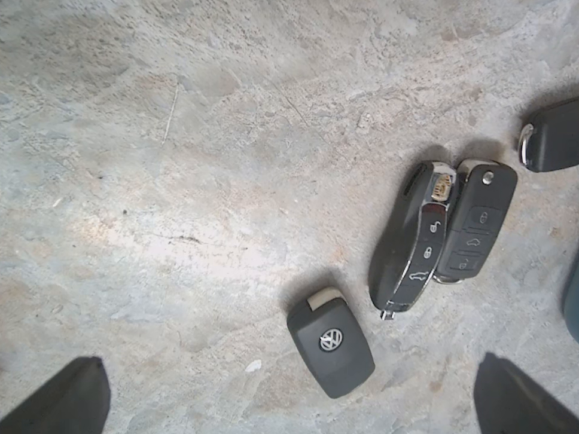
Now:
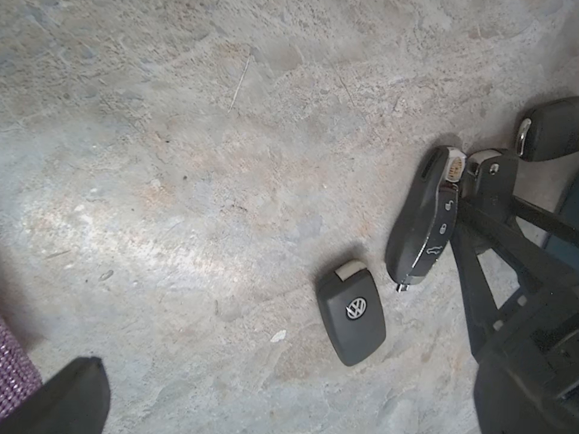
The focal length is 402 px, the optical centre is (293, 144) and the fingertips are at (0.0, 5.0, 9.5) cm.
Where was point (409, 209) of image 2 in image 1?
[391, 230]
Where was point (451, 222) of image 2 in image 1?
[438, 244]
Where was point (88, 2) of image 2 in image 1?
out of view
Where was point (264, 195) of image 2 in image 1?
[216, 224]
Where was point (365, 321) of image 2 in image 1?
[342, 353]
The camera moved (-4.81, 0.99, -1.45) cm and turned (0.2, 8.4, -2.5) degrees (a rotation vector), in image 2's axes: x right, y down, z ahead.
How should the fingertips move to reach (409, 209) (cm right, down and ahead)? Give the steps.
In image 1: (391, 230)
Lens distortion: small
With the camera's turn undone = (391, 230) rotated by (-0.2, -8.4, 2.5) degrees = (327, 232)
Shift in x = 327 - 409 = -82 px
Pixels from centre = 327 - 293 = 34 px
Depth = (focal length * move right - pixels from centre * move ahead) / shift = (402 * (-4.81) - 34 * (-1.45)) / (-82) = (-1933.62 - (-49.3)) / (-82) = -1884.32 / (-82) = 23.0 cm
Right of the camera ≈ 6.6 cm
Down from the camera ≈ 3.4 cm
Offset = (right, down, depth) - fingertips = (6.6, 3.4, 23.0) - (0.0, 5.0, 9.5) = (6.6, -1.6, 13.5) cm
Between the fingers? no
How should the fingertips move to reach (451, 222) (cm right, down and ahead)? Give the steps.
In image 1: (438, 244)
Lens distortion: small
With the camera's turn undone = (438, 244) rotated by (-0.2, -8.4, 2.5) degrees = (370, 246)
Shift in x = 370 - 451 = -81 px
Pixels from centre = 370 - 293 = 77 px
Depth = (focal length * move right - pixels from centre * move ahead) / shift = (402 * (-4.81) - 77 * (-1.45)) / (-81) = (-1933.62 - (-111.65)) / (-81) = -1821.97 / (-81) = 22.5 cm
Right of the camera ≈ 8.9 cm
Down from the camera ≈ 4.1 cm
Offset = (right, down, depth) - fingertips = (8.9, 4.1, 22.5) - (0.0, 5.0, 9.5) = (8.9, -0.9, 13.0) cm
Between the fingers? no
